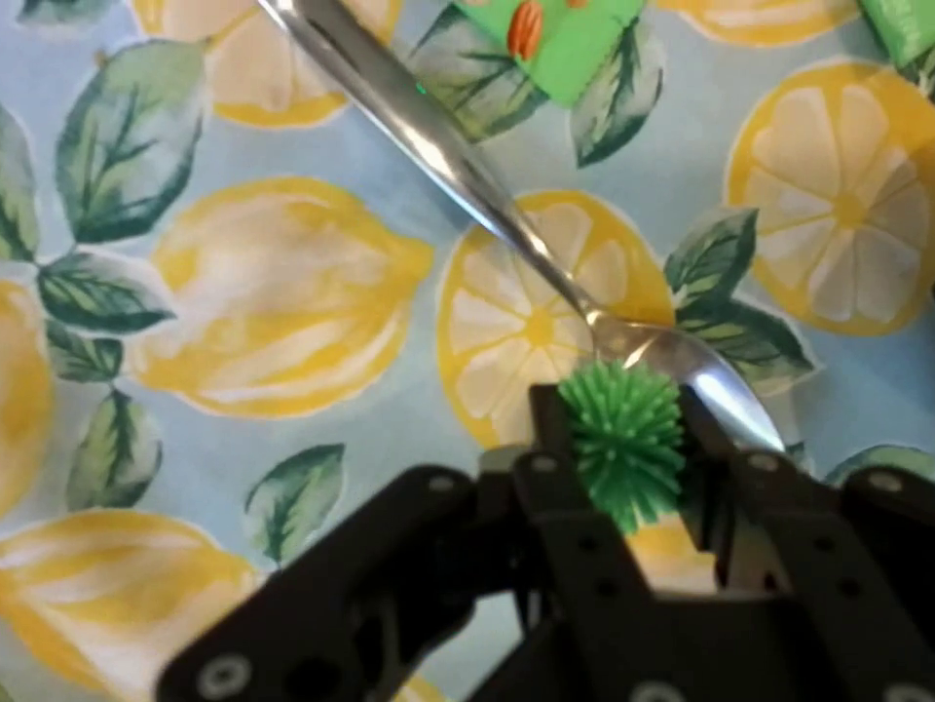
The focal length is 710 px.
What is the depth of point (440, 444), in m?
0.214
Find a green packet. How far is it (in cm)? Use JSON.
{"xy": [910, 35], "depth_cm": 19.0}
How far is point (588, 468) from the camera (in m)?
0.156
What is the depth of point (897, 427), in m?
0.224
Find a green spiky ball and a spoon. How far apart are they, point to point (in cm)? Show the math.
Green spiky ball: at (620, 398), depth: about 16.1 cm
Spoon: at (355, 59), depth: about 18.9 cm
Offset across the image: about 10.9 cm
Depth offset = 18.9 - 16.1 = 2.8 cm
Distance = sqrt(offset across the image^2 + depth offset^2) = sqrt(10.9^2 + 2.8^2) = 11.3 cm
